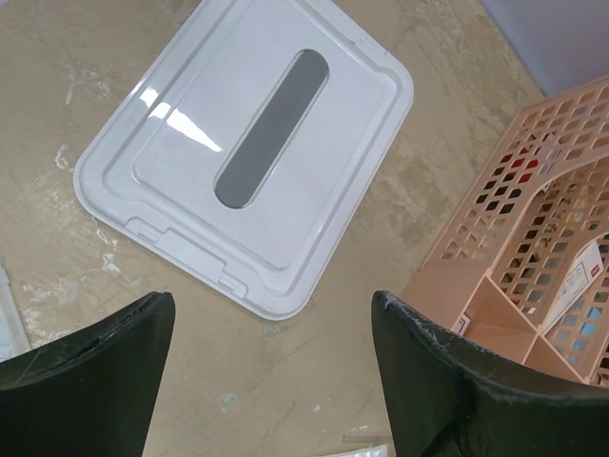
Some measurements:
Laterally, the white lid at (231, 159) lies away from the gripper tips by 43 mm left.
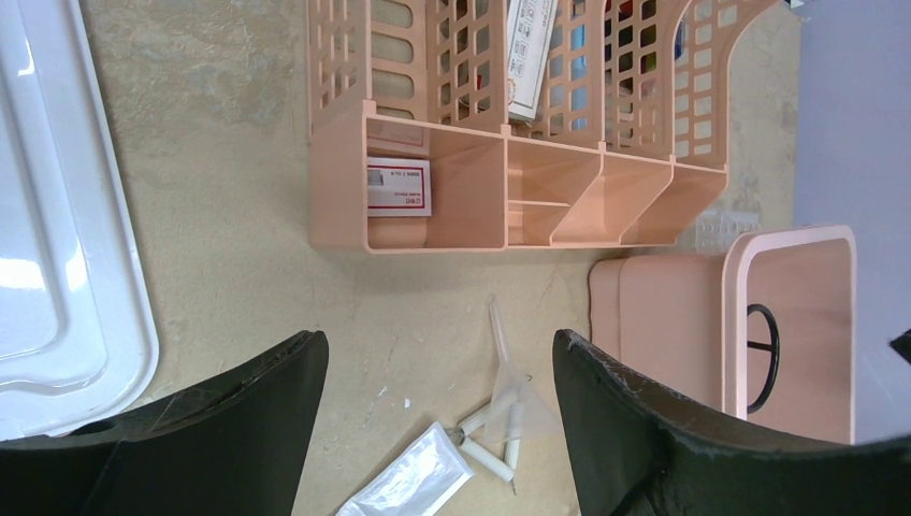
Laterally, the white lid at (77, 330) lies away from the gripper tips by 170 mm left.
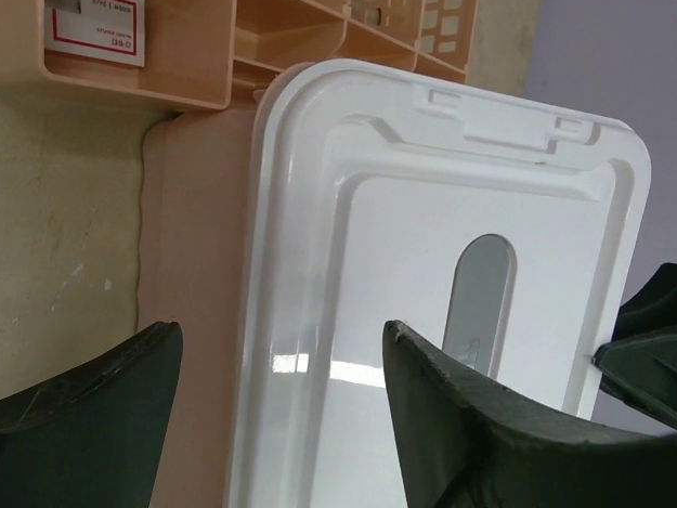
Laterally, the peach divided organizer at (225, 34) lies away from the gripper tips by 29 mm left.
